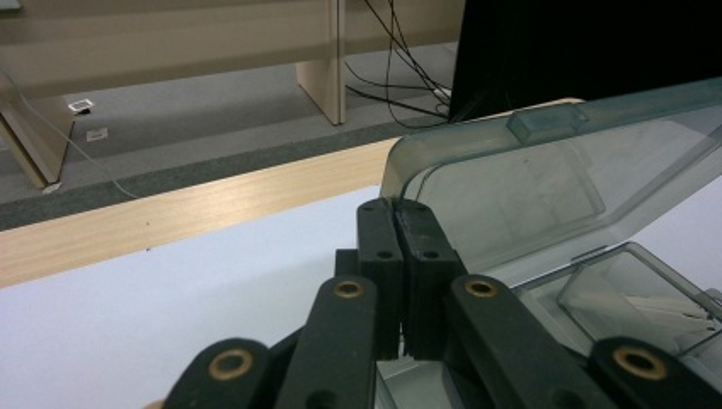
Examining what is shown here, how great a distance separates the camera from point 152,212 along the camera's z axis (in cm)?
34.7

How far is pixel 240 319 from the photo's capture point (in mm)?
239

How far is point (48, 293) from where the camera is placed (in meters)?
0.249

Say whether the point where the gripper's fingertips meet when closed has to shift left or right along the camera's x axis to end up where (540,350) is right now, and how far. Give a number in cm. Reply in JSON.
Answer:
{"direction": "right", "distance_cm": 2.0}

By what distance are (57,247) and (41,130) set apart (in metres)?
1.421

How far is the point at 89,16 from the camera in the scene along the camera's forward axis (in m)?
1.124

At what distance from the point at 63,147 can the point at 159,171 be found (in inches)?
16.90

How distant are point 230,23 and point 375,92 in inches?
36.31

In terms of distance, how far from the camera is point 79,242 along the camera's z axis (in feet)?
1.032

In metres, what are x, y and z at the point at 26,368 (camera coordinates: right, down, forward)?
(-0.191, 0.094, 0.210)

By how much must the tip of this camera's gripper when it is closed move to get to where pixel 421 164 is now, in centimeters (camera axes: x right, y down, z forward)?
(0.9, -2.0, 0.1)

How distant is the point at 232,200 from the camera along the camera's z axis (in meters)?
0.363

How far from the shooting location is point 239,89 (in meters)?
2.056

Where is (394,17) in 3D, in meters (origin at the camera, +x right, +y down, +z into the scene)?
(0.134, -0.755, 1.486)

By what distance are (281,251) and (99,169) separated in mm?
1519

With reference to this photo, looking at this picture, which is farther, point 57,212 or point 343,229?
point 57,212

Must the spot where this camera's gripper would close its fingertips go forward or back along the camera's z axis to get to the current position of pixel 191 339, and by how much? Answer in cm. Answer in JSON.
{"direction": "forward", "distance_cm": 11.4}

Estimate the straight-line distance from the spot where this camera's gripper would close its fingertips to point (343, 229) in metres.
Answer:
0.195

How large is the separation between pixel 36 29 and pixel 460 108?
1402mm

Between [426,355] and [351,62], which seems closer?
[426,355]

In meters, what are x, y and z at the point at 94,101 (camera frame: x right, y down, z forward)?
(-1.365, -0.531, 1.878)

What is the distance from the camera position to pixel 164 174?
1436 millimetres

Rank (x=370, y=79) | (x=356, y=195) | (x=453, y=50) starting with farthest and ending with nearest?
(x=453, y=50)
(x=370, y=79)
(x=356, y=195)

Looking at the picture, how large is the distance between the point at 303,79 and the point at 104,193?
1.122 metres

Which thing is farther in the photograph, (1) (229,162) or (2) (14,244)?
(1) (229,162)

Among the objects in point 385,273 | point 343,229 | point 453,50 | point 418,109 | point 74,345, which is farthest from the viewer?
point 453,50

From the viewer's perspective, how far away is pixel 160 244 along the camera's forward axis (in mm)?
317
